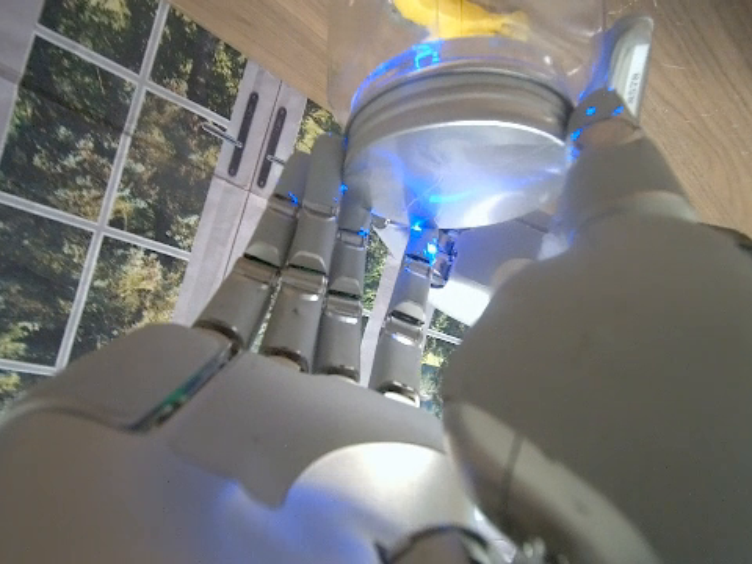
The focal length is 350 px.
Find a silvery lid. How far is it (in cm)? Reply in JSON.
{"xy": [455, 141], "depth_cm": 10.8}
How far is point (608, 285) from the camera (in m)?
0.058
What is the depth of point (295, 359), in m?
0.105
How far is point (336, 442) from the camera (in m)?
0.063
